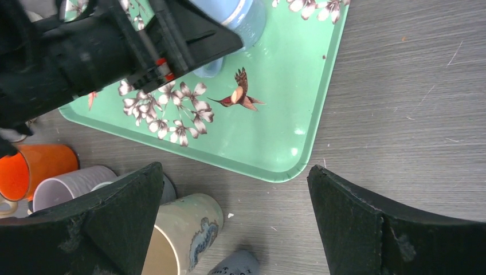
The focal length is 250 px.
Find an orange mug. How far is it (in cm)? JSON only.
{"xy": [41, 161], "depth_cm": 38.9}
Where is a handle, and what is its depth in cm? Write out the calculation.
Position in the image: (213, 69)
Endpoints: (198, 76), (221, 65)
Span in the image = sqrt((221 - 198)**2 + (76 - 65)**2) = 25 px
True span ~ 3.7 cm
Depth = focal length * true span / span in the image = 250 * 3.7 / 25 = 37.0 cm
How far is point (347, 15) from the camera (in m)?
0.301
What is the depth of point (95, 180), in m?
0.384
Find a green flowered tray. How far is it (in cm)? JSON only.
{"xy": [254, 140], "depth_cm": 34.3}
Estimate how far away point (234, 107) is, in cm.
34.9
